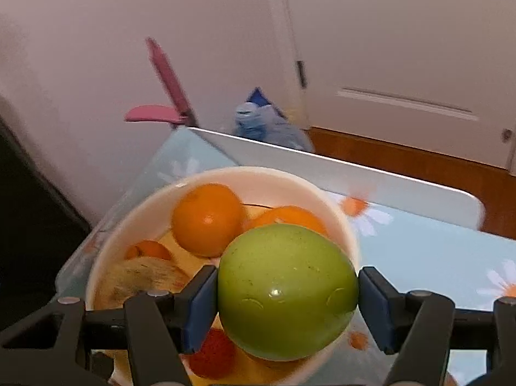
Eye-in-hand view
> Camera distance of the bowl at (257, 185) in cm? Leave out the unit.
34.1
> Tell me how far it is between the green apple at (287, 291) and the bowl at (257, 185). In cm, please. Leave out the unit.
22.3
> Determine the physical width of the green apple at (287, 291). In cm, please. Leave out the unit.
4.6
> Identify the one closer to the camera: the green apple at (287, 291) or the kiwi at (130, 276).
green apple
